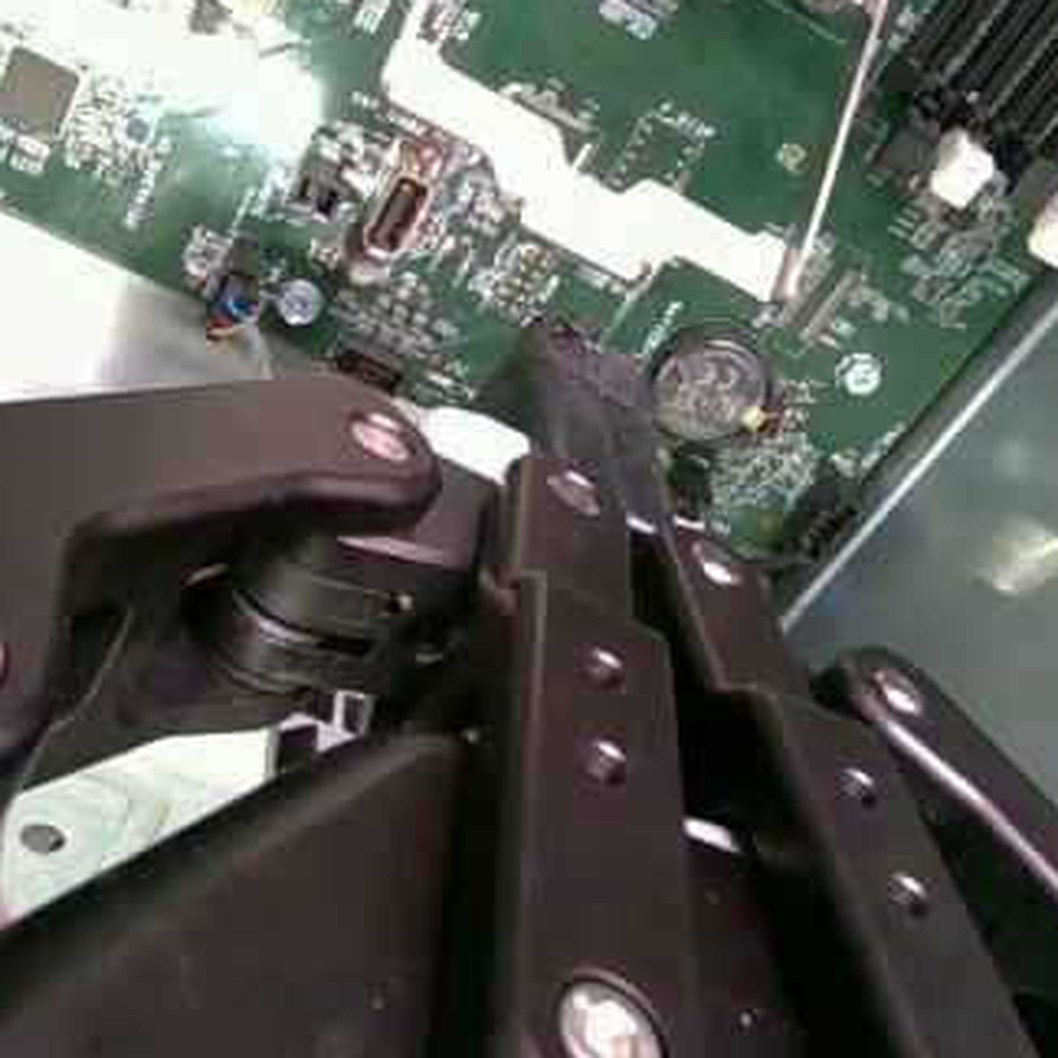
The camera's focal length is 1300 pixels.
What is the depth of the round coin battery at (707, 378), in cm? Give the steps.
Actual size ~ 2.3 cm
Edges: (707, 322), (707, 443)
Size in pixels = 443 - 322 = 121 px
Distance = focal length * actual size / size in pixels = 1300 * 2.3 / 121 = 24.7 cm
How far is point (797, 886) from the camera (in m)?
0.090
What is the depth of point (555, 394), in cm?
15.2
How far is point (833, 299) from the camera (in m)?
0.227
